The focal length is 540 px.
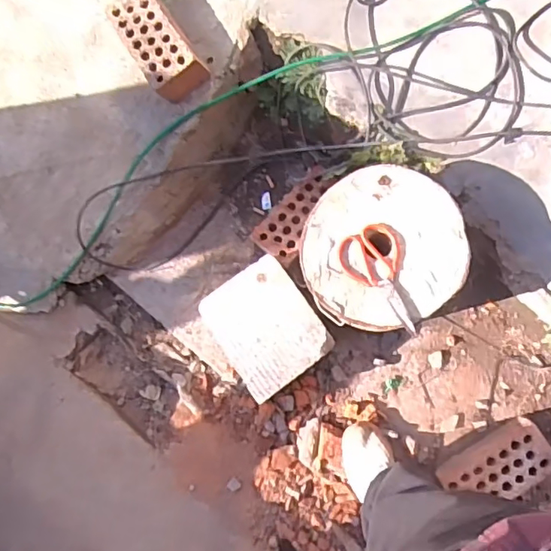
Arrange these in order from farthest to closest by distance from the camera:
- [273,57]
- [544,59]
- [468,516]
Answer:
[273,57]
[544,59]
[468,516]

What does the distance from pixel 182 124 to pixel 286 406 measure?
0.666 metres

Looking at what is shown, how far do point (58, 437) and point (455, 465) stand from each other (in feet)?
2.993

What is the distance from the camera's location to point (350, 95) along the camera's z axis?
1.087 meters

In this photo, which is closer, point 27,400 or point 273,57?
point 273,57

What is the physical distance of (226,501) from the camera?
123.4cm

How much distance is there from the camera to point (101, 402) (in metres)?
1.312

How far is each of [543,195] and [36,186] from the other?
3.582 ft

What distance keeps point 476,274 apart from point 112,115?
35.17 inches

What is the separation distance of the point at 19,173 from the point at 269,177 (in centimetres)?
58.0

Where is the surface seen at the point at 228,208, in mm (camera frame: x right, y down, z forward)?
(-115, -164, 1312)

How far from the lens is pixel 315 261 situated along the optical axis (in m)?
0.959

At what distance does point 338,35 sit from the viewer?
107.1cm

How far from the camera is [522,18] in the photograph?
1035 mm

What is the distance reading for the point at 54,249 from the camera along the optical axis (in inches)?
49.64

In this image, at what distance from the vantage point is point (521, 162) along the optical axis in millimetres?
1047

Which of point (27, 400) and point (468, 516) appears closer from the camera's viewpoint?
point (468, 516)

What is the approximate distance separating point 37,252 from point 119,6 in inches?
22.44

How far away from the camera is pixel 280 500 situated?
122.5cm

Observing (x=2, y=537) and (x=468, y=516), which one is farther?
(x=2, y=537)

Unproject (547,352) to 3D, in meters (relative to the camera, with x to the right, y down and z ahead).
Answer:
(0.624, 0.177, 1.224)

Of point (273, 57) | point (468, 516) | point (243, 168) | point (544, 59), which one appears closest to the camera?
point (468, 516)

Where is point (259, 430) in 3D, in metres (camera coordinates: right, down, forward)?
(-0.036, 0.352, 1.235)
